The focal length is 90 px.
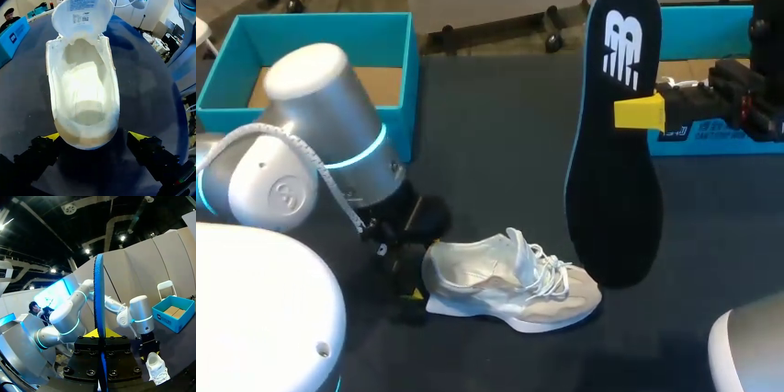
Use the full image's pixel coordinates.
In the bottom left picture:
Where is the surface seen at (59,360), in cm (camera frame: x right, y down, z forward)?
(-111.7, 184.9, 170.9)

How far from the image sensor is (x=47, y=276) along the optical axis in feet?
15.949

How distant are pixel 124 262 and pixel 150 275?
0.694m

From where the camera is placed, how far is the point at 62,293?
6.293 feet

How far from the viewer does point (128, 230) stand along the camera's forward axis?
399.7 centimetres

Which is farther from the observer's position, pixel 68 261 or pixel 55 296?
pixel 68 261

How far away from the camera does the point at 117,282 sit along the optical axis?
1.725 m

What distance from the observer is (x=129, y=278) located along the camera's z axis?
182.1cm

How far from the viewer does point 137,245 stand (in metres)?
1.671

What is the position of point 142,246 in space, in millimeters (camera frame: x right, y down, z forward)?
(1049, -1155, 1628)

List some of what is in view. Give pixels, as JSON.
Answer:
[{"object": "insole", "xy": [99, 294]}, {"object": "sneaker", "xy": [157, 368]}]

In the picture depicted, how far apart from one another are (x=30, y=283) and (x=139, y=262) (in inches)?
237.22

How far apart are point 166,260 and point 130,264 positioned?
0.956 meters

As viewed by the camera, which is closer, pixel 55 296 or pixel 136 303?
pixel 136 303

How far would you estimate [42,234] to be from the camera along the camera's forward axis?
250.6 centimetres

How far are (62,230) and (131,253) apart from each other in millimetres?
3332

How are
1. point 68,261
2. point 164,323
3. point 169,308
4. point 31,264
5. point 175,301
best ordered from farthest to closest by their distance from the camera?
point 68,261, point 31,264, point 169,308, point 175,301, point 164,323

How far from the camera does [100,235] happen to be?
411.2 centimetres
